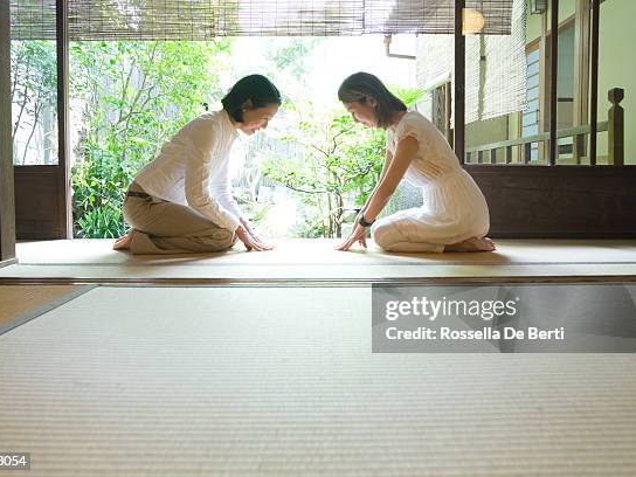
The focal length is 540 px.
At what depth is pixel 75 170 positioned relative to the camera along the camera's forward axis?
4.32 metres

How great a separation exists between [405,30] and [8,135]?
2578 mm

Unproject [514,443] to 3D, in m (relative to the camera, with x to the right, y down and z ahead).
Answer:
(0.24, 0.25, 0.67)

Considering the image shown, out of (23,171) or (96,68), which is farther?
(96,68)

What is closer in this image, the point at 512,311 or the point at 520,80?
the point at 512,311

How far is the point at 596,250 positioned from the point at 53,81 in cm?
364

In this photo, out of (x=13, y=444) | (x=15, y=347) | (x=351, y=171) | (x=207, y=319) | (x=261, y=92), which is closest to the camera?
(x=13, y=444)

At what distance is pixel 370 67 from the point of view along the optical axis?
457cm

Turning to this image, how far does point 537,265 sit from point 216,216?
1.45 metres

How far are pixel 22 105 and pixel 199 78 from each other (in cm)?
146

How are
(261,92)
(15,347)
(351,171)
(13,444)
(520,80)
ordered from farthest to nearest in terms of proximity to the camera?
(351,171), (520,80), (261,92), (15,347), (13,444)

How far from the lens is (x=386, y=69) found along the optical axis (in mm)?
4528

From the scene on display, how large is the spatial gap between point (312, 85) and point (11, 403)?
4.22 meters

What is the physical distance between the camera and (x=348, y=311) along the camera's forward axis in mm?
1349

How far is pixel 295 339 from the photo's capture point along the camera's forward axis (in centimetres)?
110

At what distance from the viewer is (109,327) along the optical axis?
119cm

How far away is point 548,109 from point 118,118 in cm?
340

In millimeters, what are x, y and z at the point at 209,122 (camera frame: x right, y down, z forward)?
(-531, -570, 2633)

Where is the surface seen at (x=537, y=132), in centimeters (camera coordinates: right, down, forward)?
(148, -72, 368)

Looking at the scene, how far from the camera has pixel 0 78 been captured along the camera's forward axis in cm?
218

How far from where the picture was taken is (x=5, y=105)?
7.25ft

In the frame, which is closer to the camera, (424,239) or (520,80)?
(424,239)

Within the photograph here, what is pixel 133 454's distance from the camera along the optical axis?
0.63 m
